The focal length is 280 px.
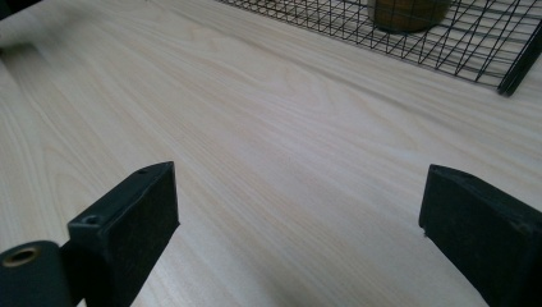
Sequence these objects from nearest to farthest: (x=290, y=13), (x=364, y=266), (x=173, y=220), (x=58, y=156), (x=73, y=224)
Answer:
(x=73, y=224)
(x=173, y=220)
(x=364, y=266)
(x=58, y=156)
(x=290, y=13)

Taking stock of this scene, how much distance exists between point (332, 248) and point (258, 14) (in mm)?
257

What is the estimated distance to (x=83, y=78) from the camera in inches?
11.25

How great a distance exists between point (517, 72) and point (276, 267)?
197 mm

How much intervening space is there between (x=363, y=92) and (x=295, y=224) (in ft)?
0.362

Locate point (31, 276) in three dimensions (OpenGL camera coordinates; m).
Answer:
(-0.042, -0.022, -0.049)

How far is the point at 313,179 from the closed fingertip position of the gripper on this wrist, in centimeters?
5.7

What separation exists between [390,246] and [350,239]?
1.9 cm

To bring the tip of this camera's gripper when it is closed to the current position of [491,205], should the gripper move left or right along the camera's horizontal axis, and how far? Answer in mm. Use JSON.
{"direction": "right", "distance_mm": 44}

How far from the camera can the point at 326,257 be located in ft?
0.455

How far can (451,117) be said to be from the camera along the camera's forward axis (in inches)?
6.87

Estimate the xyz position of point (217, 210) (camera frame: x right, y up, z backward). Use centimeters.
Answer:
(-3.2, -3.4, -16.6)

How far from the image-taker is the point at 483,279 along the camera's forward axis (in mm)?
69

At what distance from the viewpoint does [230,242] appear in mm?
153

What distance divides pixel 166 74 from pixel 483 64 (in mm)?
256

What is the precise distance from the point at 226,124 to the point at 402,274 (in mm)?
145

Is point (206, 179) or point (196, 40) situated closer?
point (206, 179)

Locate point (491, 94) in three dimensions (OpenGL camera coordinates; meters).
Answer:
(0.144, 0.039, -0.180)

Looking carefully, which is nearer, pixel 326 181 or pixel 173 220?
pixel 173 220

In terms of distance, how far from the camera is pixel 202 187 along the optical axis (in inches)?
7.01

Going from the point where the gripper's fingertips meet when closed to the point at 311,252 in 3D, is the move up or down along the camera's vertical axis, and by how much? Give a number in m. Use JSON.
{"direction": "down", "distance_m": 0.044}

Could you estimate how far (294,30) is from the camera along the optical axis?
0.878 ft

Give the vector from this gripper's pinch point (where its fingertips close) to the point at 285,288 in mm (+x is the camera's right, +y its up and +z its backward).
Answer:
(-2, -59, -22)

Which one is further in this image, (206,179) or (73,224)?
(206,179)

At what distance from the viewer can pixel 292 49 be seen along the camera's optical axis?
0.818 feet

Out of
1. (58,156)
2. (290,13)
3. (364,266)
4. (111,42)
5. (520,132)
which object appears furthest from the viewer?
(111,42)

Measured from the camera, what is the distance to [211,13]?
0.319 meters
